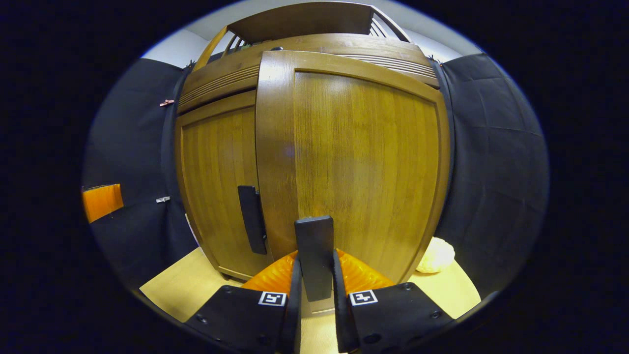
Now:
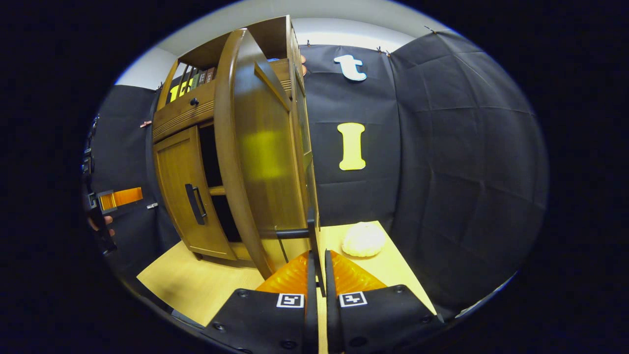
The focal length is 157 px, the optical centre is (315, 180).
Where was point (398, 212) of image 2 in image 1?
[444, 226]
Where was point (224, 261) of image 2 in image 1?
hidden
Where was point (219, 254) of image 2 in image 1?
hidden
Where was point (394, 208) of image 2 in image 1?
[439, 221]
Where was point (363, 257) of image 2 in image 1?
[430, 275]
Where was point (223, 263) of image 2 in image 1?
hidden
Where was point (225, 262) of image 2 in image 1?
hidden
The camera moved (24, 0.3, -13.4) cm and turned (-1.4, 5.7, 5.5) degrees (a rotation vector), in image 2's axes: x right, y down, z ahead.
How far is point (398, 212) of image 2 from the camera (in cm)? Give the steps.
In image 1: (444, 226)
Lens distortion: too large to triangulate
Estimated depth ≈ 107.7 cm
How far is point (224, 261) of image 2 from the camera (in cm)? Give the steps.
In image 1: hidden, so can't triangulate
Estimated depth ≈ 54.4 cm
